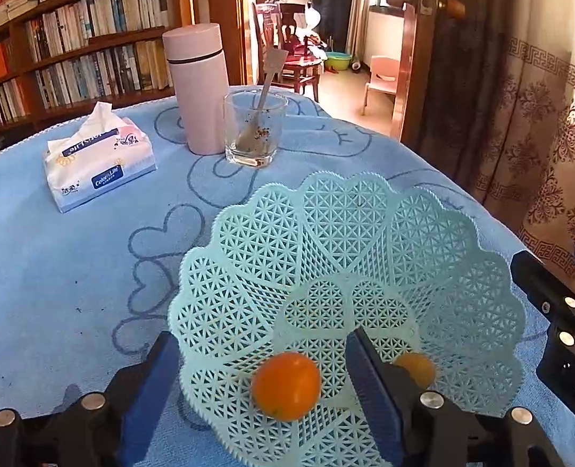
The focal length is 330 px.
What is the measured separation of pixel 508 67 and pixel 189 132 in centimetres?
78.0

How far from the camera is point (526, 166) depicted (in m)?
0.715

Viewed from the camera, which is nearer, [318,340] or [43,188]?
[318,340]

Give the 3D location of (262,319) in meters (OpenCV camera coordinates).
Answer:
(-0.017, 0.059, 0.220)

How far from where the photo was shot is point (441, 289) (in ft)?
0.749

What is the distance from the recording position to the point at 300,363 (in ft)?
0.521

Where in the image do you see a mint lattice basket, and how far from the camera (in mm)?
(372,241), 260 mm

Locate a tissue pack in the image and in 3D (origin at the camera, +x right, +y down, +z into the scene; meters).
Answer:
[98,159], at (-0.204, -0.084, 0.308)

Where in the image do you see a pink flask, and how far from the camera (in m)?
(196, 87), 0.330 m

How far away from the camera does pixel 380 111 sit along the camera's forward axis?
9.120 feet

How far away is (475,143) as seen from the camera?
0.909m

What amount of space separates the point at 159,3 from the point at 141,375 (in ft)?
4.369

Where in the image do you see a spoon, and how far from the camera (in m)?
(255, 130), 0.349 m

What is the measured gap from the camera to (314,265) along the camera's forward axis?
0.257 meters

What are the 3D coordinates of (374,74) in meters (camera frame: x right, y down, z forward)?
(0.817, -1.470, 2.702)

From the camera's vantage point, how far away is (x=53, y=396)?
6.45 inches

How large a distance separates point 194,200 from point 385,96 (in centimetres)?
302.6

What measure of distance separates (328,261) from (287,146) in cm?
19.7

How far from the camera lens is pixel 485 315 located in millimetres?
191

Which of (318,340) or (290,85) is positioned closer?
(318,340)

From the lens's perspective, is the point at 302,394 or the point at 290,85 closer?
the point at 302,394
